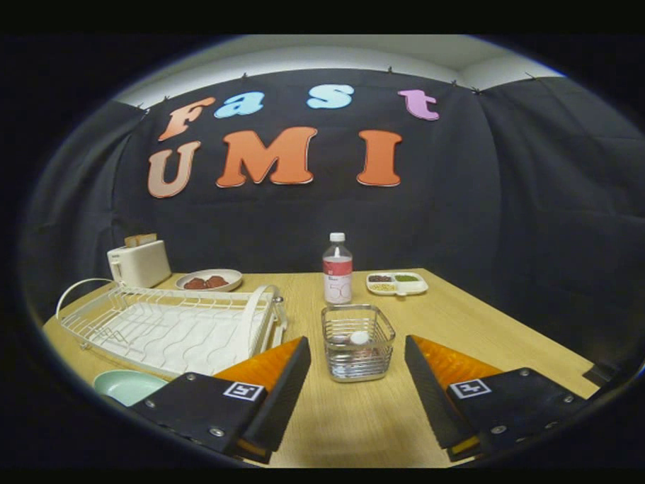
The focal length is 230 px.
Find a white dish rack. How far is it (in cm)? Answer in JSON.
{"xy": [170, 328], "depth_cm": 31.4}
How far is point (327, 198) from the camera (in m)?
0.724
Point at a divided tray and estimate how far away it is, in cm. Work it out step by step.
Position in the image: (396, 282)
Endpoints: (366, 284), (427, 284)
Size in the image = 427 - 366 = 61 px
Real size ~ 16.2 cm
Depth = focal length * real size / size in the image = 230 * 16.2 / 61 = 61.1 cm
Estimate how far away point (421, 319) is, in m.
0.415
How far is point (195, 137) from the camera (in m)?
0.600
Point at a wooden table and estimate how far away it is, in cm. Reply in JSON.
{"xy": [493, 336], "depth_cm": 32.7}
